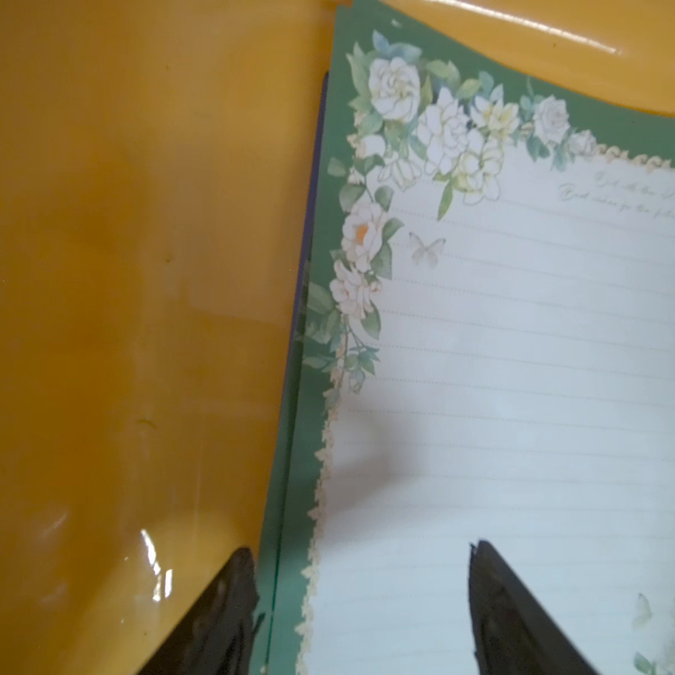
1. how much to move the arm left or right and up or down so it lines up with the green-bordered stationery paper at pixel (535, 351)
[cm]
5.4 centimeters to the right; 3.3 centimeters up
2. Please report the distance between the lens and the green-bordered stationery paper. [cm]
11.9 centimeters
